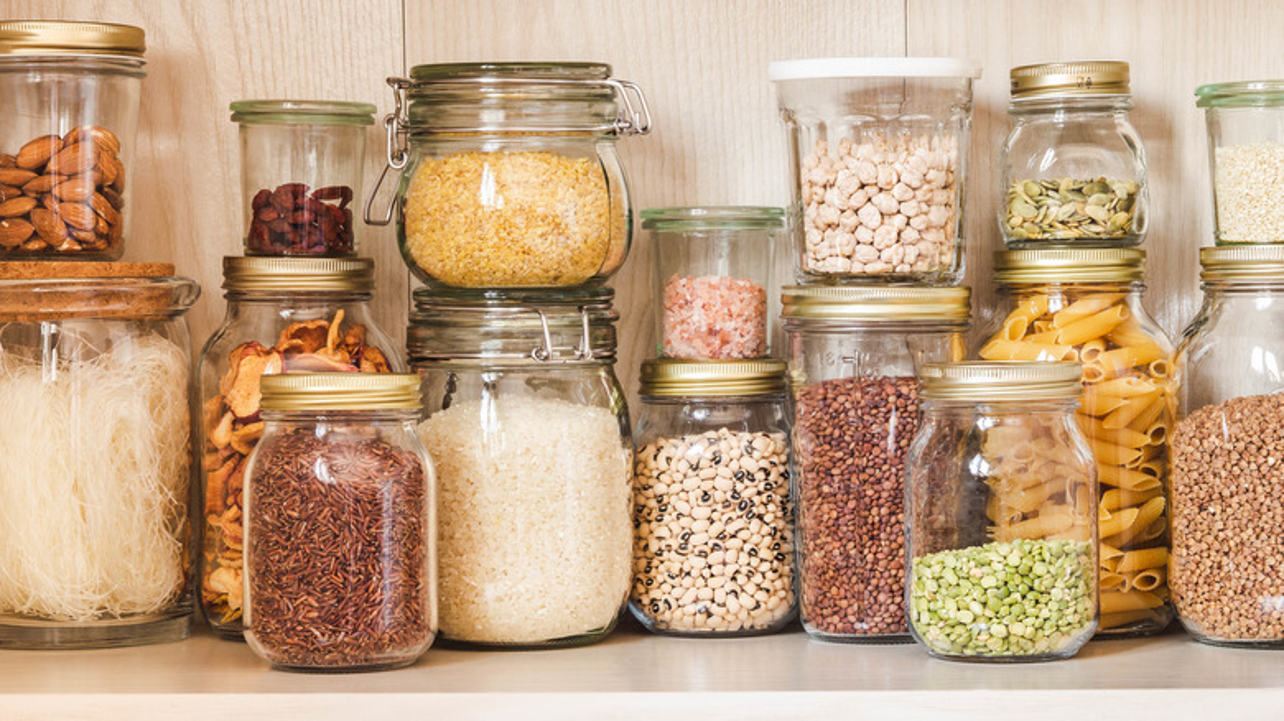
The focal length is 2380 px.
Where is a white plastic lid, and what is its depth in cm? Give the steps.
Pixel: (871, 68)
Edges: (767, 69), (980, 66)
Size in the image = sqrt((980 - 767)**2 + (69 - 66)**2) = 213 px
Real size ~ 9.7 cm
Depth = focal length * real size / size in the image = 2380 * 9.7 / 213 = 108.4 cm
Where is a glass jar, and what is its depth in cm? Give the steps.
Pixel: (1108, 404)
Edges: (1065, 252), (1161, 627)
Size in the image = sqrt((1161 - 1065)**2 + (627 - 252)**2) = 387 px
Real size ~ 17.7 cm
Depth = focal length * real size / size in the image = 2380 * 17.7 / 387 = 108.9 cm
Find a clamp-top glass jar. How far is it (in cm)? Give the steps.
Pixel: (525, 463)
Edges: (509, 292), (545, 644)
Size in the image = sqrt((545 - 509)**2 + (644 - 292)**2) = 354 px
Real size ~ 15.8 cm
Depth = focal length * real size / size in the image = 2380 * 15.8 / 354 = 106.2 cm
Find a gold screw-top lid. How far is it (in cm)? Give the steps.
Pixel: (874, 303)
Edges: (781, 302), (970, 305)
Size in the image = sqrt((970 - 781)**2 + (305 - 302)**2) = 189 px
Real size ~ 8.5 cm
Depth = focal length * real size / size in the image = 2380 * 8.5 / 189 = 107.0 cm
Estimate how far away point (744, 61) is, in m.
1.179
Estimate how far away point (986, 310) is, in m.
1.174
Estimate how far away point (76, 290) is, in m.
1.064
